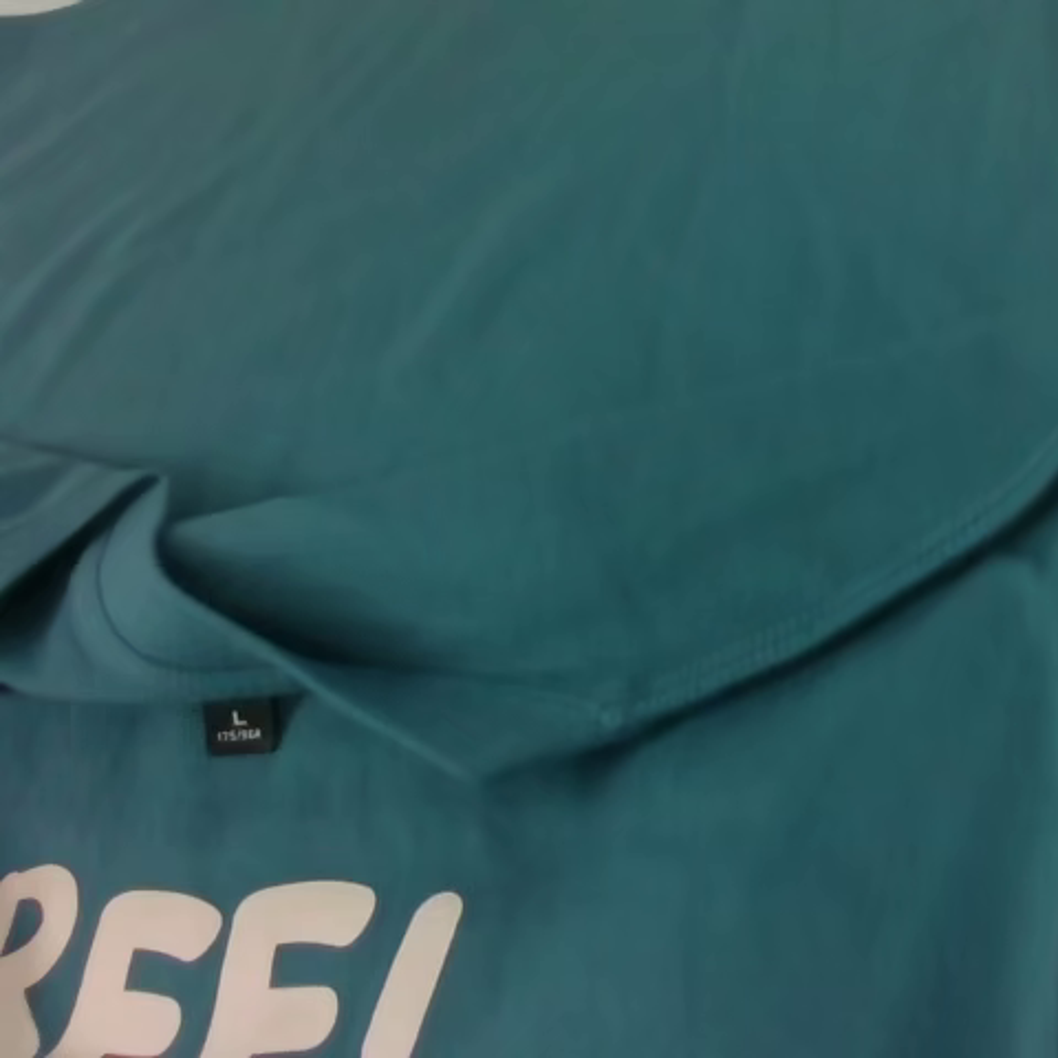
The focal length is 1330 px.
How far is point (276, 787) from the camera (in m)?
0.300
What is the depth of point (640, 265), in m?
0.345
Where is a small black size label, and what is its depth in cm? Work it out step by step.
Pixel: (247, 724)
Edges: (243, 699), (243, 754)
Apparent size = 754 − 699 = 55 px
Actual size ≈ 1.3 cm
Distance = focal length × actual size ÷ apparent size = 1330 × 1.3 ÷ 55 = 31.4 cm
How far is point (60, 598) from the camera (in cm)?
32.2
